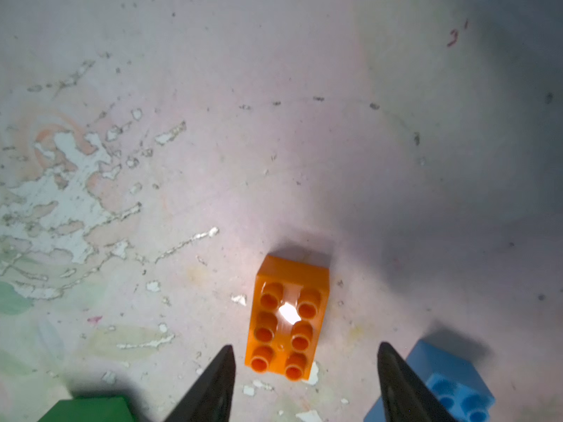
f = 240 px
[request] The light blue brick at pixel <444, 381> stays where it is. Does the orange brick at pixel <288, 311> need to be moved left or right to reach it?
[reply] right
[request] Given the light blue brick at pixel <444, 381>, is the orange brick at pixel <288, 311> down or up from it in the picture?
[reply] up
